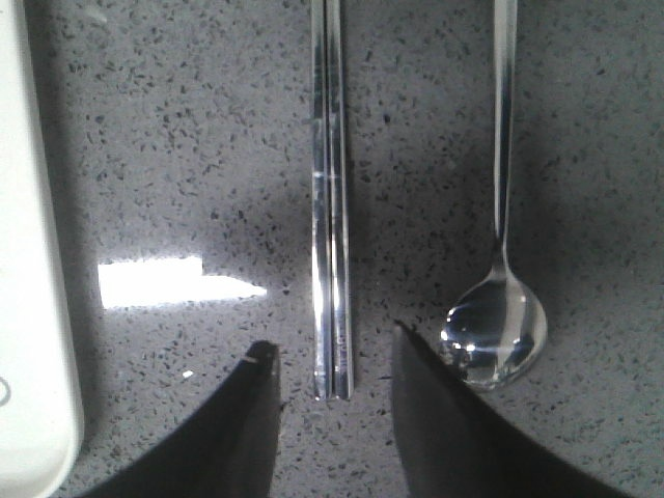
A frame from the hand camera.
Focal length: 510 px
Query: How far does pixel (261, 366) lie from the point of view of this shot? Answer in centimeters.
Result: 9.8 cm
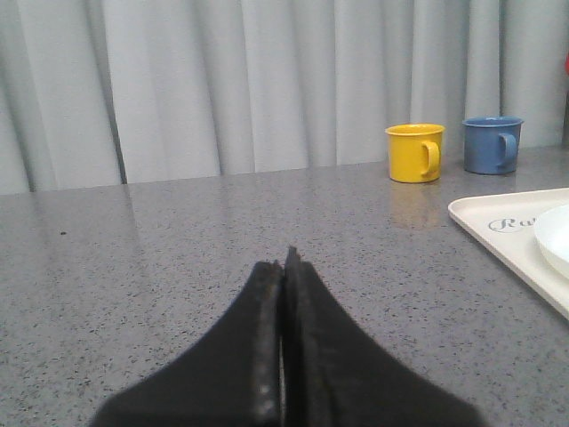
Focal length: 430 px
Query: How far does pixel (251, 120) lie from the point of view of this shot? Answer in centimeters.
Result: 69.2 cm
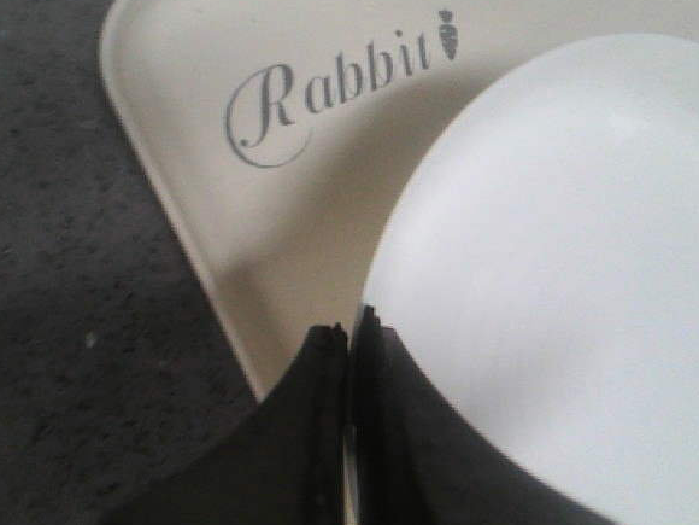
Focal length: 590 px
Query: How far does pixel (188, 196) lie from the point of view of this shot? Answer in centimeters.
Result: 17.9 cm
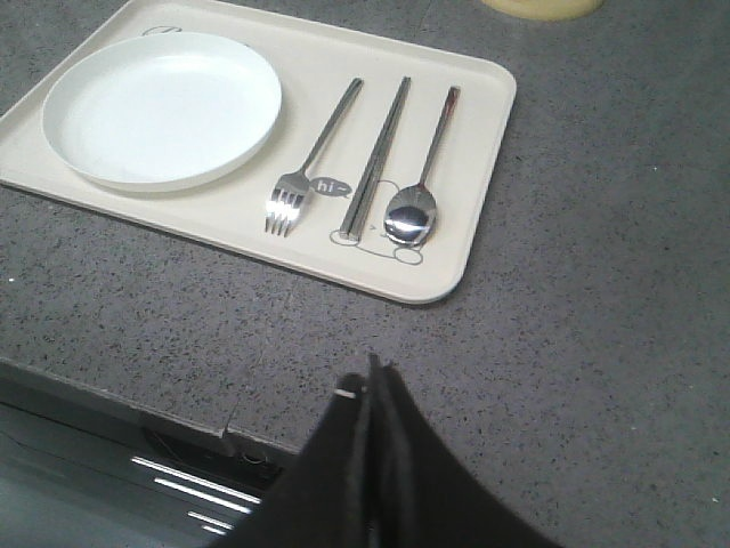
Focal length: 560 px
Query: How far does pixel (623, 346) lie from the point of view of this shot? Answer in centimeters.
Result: 35.0 cm
